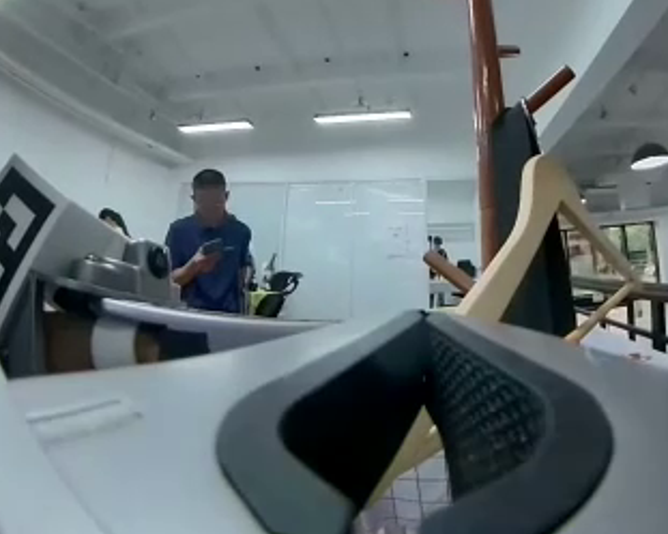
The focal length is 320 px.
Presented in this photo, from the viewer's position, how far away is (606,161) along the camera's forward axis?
4.027 metres

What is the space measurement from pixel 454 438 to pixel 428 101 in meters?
4.836

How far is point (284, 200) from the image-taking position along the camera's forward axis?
16.965 ft

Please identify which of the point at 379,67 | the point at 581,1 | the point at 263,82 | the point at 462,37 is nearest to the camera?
the point at 581,1

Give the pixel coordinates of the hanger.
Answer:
(546,206)

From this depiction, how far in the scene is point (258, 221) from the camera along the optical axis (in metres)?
5.303

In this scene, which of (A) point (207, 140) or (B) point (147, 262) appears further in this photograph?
(A) point (207, 140)

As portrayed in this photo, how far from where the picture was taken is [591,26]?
37.83 inches

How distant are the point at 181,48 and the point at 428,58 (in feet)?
10.839

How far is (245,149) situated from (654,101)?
20.928 feet

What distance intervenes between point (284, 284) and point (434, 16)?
2927 millimetres

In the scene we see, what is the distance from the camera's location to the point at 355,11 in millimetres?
2660

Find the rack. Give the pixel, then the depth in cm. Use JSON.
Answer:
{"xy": [482, 65], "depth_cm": 26.3}

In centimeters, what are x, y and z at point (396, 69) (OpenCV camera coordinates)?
(69.1, -243.5, 348.4)

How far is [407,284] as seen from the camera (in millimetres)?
4598

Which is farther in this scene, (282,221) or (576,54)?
(282,221)

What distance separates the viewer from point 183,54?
3.788 metres

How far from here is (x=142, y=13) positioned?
3.007 meters

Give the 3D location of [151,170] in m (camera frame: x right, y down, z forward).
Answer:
(-3.262, -1.472, 5.484)
